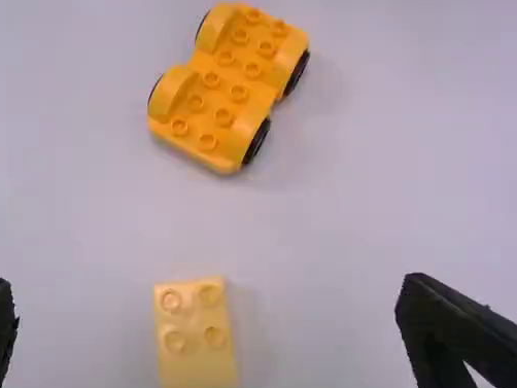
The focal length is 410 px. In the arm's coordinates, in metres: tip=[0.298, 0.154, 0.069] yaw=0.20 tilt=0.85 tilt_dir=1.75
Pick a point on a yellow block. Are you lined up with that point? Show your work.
Yellow block: at (196, 338)
Spot straight below the gripper: (204, 309)
Gap right in the image ≈ -0.003 m
Gap up in the image ≈ -0.012 m
Image right, in the arm's axes = (cos(yaw), sin(yaw)) = (cos(0.20), sin(0.20)) = (0.980, 0.199)
Image up, in the arm's axes = (-sin(yaw), cos(yaw)) = (-0.199, 0.980)
Move = gap right × image right + gap up × image up = -0.003 × (0.980, 0.199) + (-0.012) × (-0.199, 0.980) = (-0.001, -0.012) m
New position = tip + move = (0.298, 0.154) + (-0.001, -0.012) = (0.297, 0.142) m
Length of the move = √((-0.001)² + (-0.012)²) = 0.012 m
Lined up (within 0.02 m)? 0.012 < 0.02, so yes
